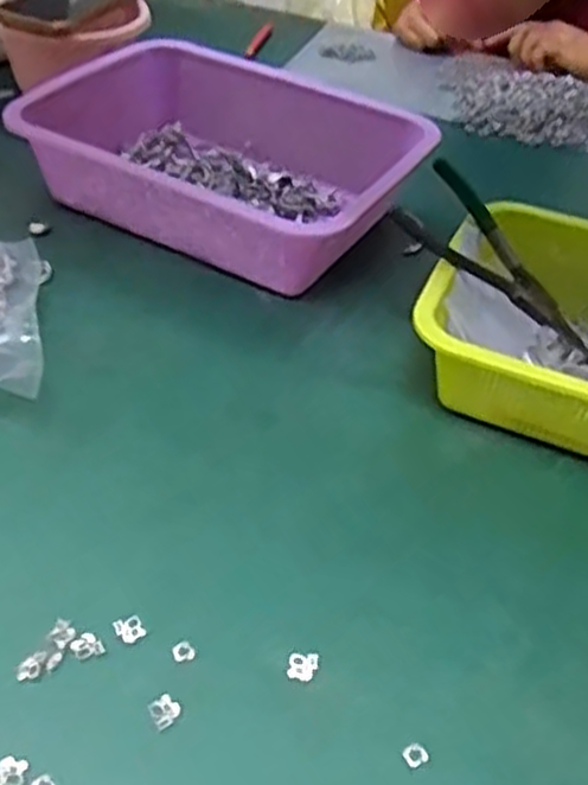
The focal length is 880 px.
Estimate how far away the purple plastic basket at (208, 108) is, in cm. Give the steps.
Edge pixels: (18, 96), (382, 218)
Real size ~ 31.6 cm
Size in the image = sqrt((382 - 18)**2 + (218 - 96)**2) = 384 px
Depth = focal length * real size / size in the image = 880 * 31.6 / 384 = 72.4 cm
